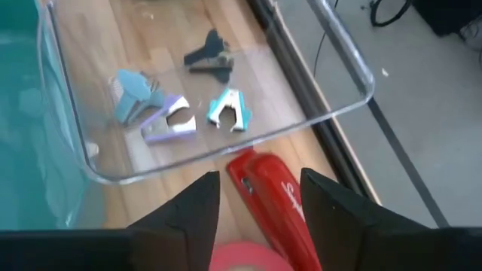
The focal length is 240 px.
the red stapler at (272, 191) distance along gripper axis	80 mm
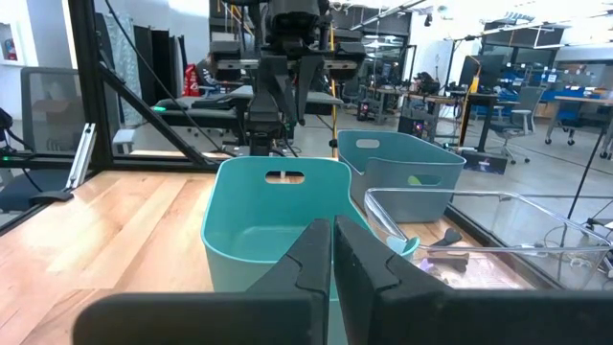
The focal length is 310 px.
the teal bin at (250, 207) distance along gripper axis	339 mm
